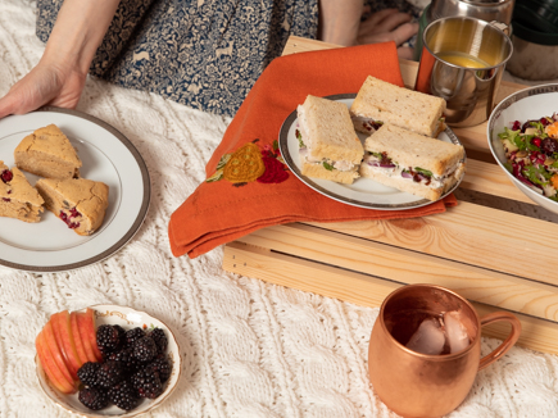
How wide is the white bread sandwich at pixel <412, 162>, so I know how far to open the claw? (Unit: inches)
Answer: 2
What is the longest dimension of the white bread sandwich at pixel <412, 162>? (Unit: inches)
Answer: 4
